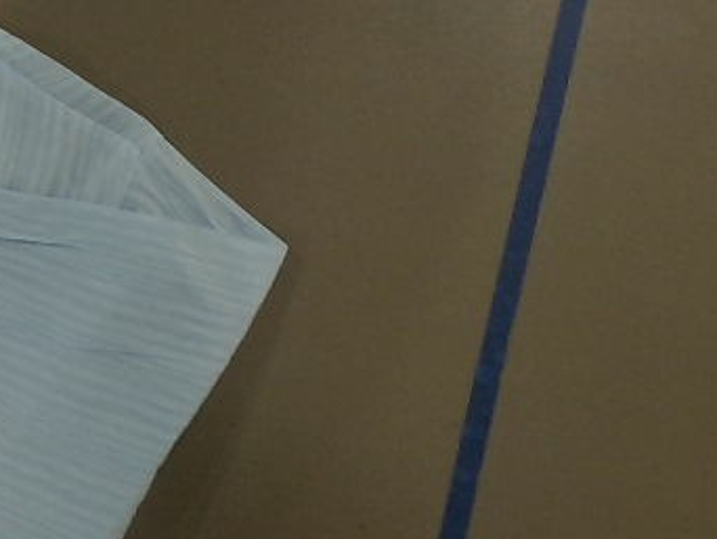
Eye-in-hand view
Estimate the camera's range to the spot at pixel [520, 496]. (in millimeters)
374 mm
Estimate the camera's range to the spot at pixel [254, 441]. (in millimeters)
367 mm
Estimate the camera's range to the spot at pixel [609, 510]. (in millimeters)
376 mm
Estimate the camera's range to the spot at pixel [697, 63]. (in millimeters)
388 mm
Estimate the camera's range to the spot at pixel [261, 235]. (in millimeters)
369 mm
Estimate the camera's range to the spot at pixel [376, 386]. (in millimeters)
372 mm
